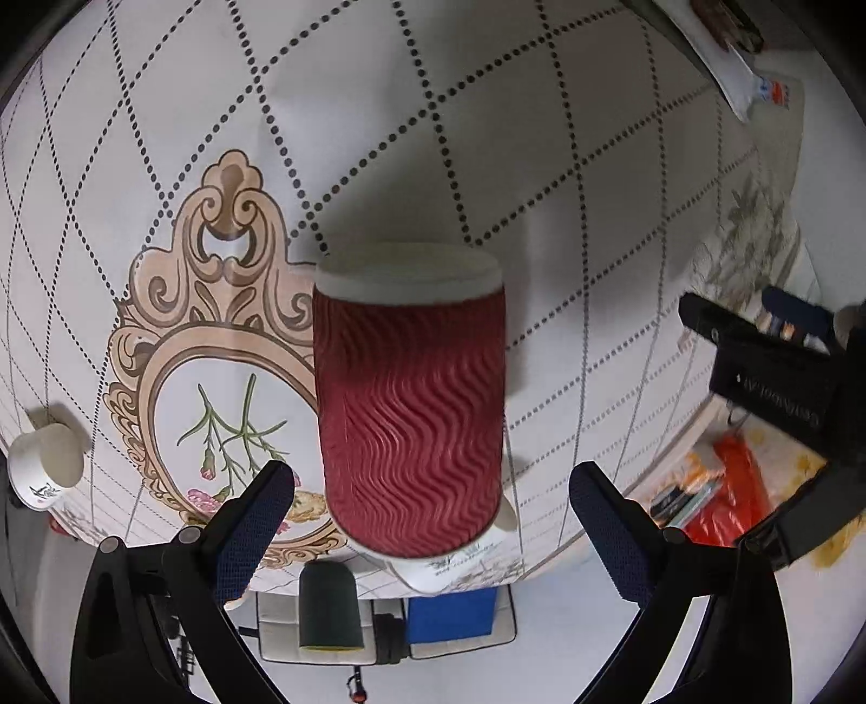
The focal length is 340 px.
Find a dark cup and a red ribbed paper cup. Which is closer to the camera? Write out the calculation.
Dark cup: at (330, 606), depth ≈ 27.6 cm
Red ribbed paper cup: at (411, 427), depth ≈ 9.9 cm
Compare the depths: 9.9 < 27.6
Closer: red ribbed paper cup
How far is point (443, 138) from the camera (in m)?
0.106
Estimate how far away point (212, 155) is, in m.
0.090
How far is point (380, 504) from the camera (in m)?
0.112
